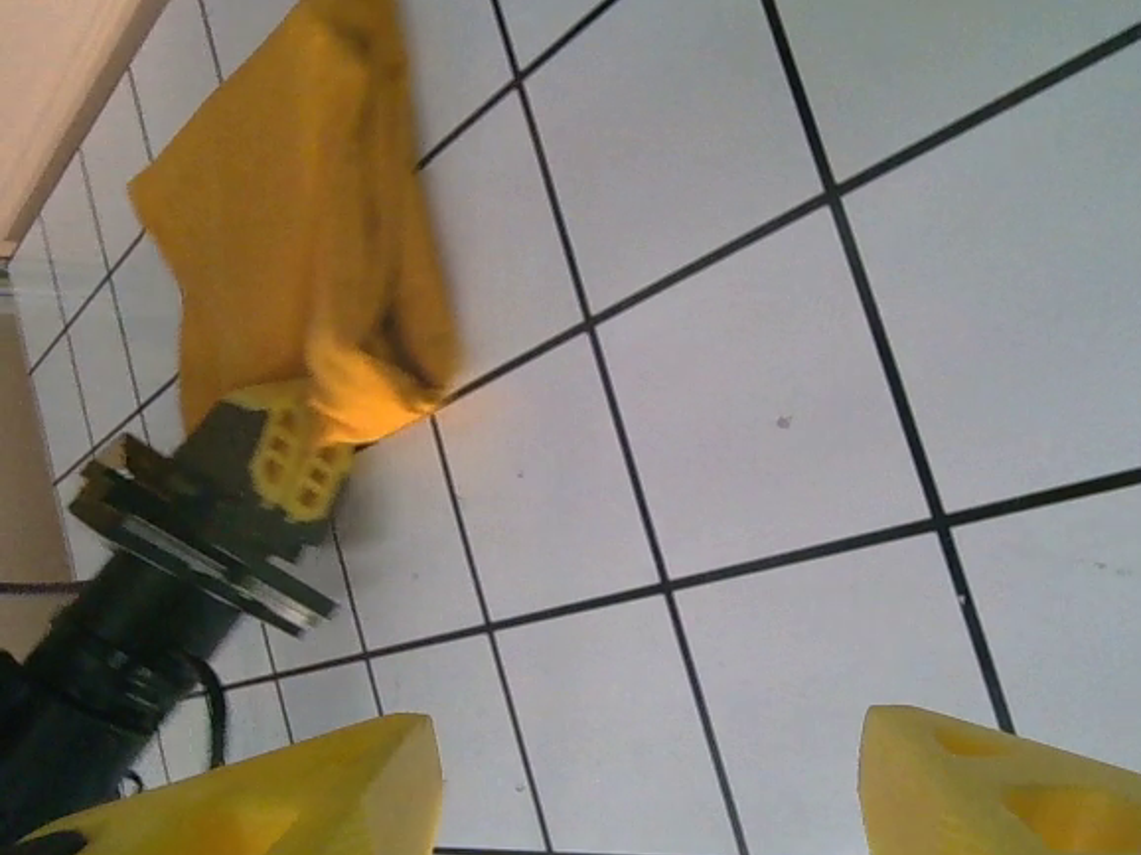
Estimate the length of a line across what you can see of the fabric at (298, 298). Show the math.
True size ≈ 18.0 cm
Edge pixels: (256, 54), (323, 441)
Size in pixels = √((323 - 256)² + (441 - 54)²) = 393 px
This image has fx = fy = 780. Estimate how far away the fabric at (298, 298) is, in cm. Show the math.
Distance = focal length · true size / size in pixels = 780 · 18.0 / 393 = 35.7 cm
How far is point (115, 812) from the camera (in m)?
0.068
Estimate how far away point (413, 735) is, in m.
0.086
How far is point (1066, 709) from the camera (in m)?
0.203
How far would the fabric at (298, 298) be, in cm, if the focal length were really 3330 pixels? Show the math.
Distance = focal length · true size / size in pixels = 3330 · 18.0 / 393 = 152.5 cm
